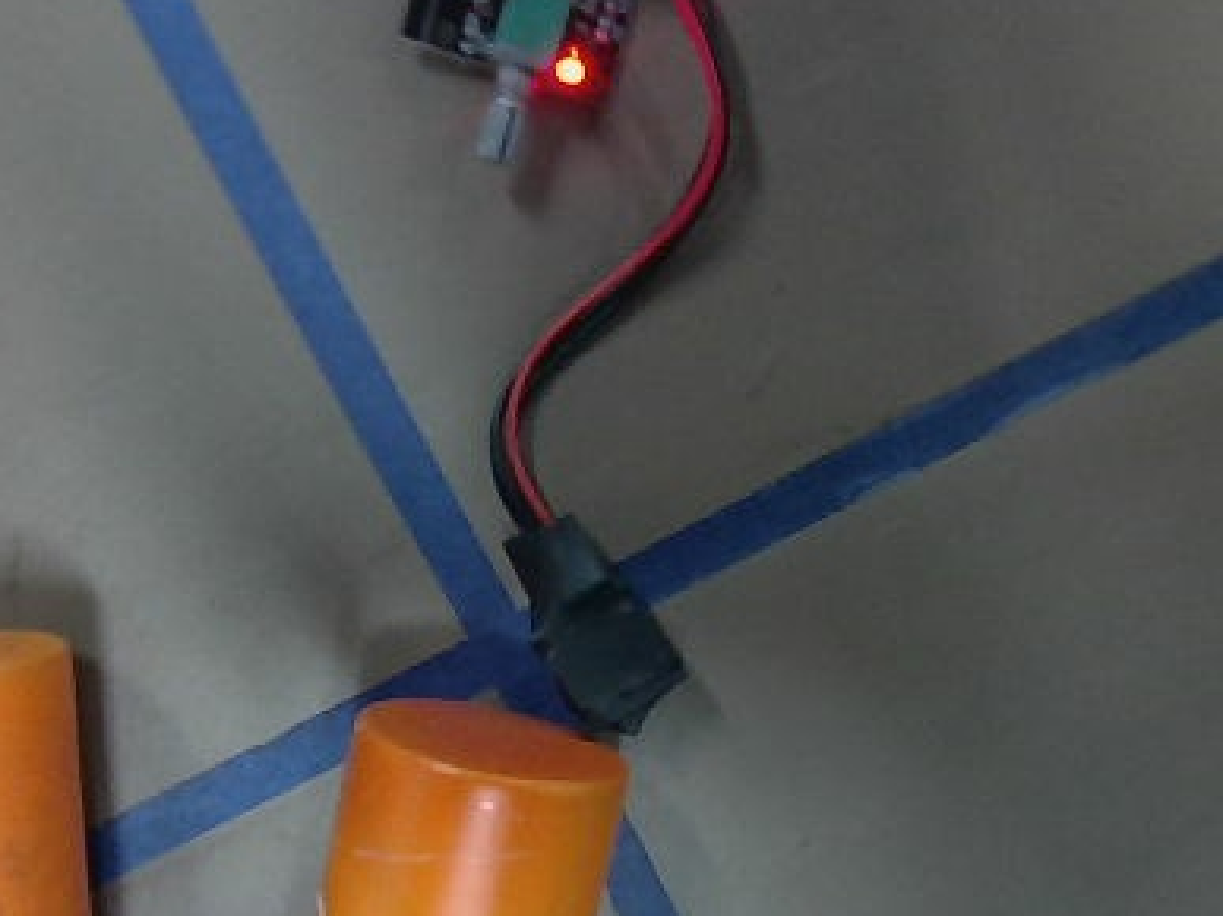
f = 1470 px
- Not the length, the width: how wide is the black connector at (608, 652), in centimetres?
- 1.9 cm
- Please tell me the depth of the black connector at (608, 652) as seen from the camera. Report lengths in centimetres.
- 24.8 cm
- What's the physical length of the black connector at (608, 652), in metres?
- 0.037 m
